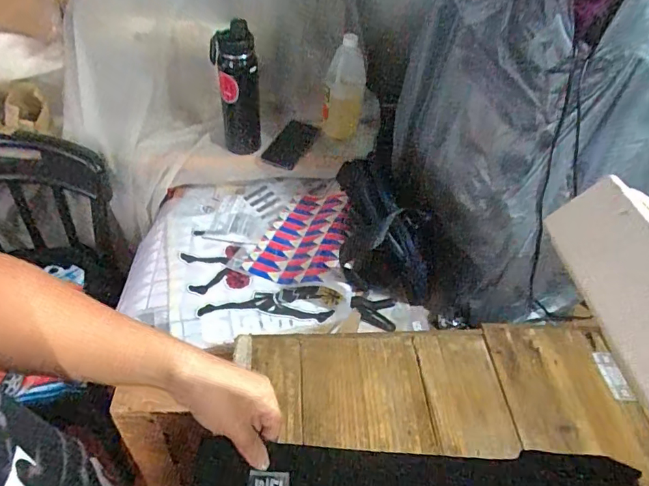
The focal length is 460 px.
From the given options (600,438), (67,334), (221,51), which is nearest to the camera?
(67,334)

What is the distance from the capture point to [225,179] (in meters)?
1.114

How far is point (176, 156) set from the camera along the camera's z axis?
105.1cm

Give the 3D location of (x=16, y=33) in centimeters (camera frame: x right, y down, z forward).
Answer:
(-75.8, -51.5, 114.0)

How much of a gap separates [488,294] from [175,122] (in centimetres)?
82.1

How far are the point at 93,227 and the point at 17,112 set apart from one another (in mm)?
289

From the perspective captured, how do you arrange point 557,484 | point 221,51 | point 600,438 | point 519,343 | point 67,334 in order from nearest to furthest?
point 67,334
point 557,484
point 600,438
point 519,343
point 221,51

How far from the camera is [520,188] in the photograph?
0.664m

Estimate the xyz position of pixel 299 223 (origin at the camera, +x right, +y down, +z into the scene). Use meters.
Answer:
(-0.057, -0.045, 1.070)

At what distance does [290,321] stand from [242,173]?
16.17 inches

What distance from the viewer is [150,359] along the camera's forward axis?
16.34 inches

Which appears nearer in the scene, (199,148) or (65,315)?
(65,315)

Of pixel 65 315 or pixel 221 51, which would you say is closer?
pixel 65 315

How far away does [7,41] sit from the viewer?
3.712 feet

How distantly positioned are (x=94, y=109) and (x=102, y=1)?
0.236 metres

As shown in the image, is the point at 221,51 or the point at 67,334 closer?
the point at 67,334

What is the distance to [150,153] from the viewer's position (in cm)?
105.4

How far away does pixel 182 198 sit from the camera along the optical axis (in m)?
1.140

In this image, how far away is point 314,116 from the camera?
1155 millimetres

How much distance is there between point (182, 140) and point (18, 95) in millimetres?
361

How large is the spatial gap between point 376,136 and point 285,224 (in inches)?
11.49

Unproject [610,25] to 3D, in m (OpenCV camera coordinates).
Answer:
(0.314, -0.239, 0.510)

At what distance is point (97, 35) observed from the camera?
100.3cm
